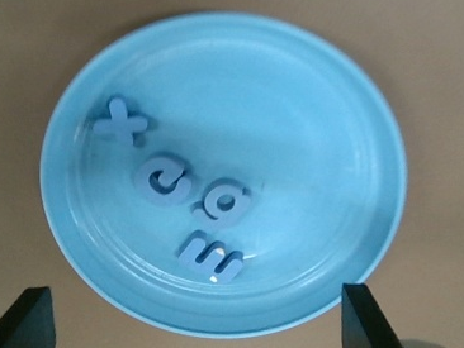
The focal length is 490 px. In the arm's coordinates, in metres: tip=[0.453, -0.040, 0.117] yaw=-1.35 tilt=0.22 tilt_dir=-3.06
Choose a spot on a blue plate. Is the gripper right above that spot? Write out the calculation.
Blue plate: at (225, 171)
Going straight down, the gripper lands at: (214, 150)
Offset right in the image ≈ 0.006 m
Offset up in the image ≈ -0.013 m
Image right, in the arm's axes = (cos(yaw), sin(yaw)) = (cos(-1.35), sin(-1.35)) = (0.219, -0.976)
Image up, in the arm's axes = (-sin(yaw), cos(yaw)) = (0.976, 0.219)
Move = offset right × image right + offset up × image up = 0.006 × (0.219, -0.976) + (-0.013) × (0.976, 0.219) = (-0.011, -0.009) m
New position = tip + move = (0.453, -0.040) + (-0.011, -0.009) = (0.442, -0.049) m
Length of the move = √((-0.011)² + (-0.009)²) = 0.014 m
Lined up (within 0.02 m)? 0.014 < 0.02, so yes
